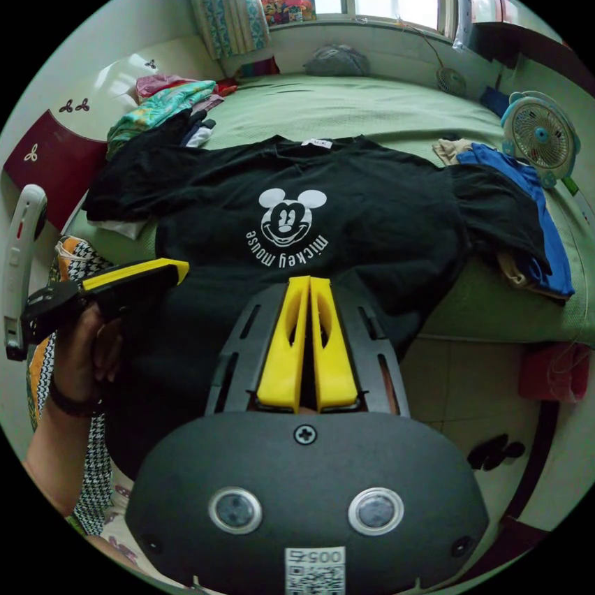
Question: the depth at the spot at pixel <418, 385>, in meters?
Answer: 0.560 meters

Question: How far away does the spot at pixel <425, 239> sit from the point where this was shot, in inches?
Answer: 8.6 inches

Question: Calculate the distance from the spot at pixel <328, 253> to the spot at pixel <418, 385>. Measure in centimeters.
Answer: 61.3 centimeters

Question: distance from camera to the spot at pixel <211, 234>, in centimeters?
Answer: 30.8 centimeters

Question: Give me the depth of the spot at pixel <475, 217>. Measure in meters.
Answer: 0.190 meters

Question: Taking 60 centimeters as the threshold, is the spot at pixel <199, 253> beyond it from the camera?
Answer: no

